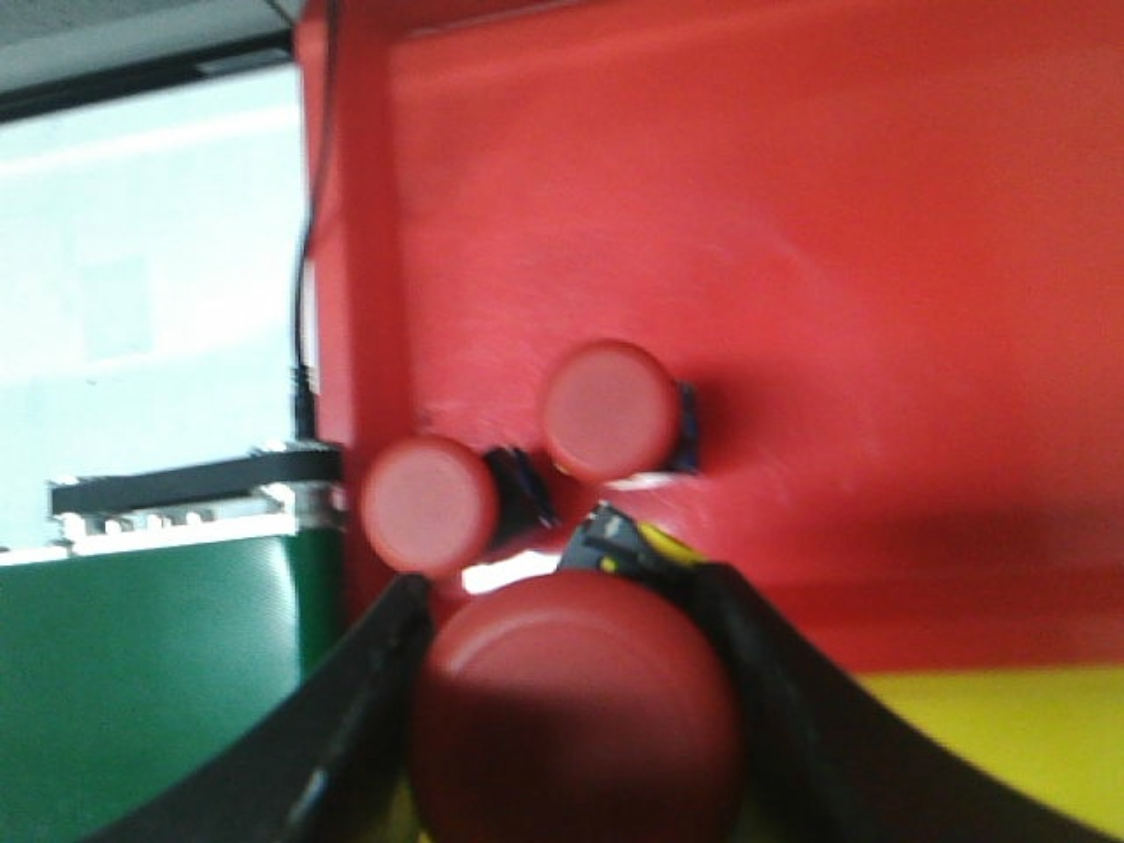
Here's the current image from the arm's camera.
| the red button at pixel (610, 399) measured width | 1.4 inches |
| proximity winner the red button at pixel (610, 399) vs the red tray | The red button |
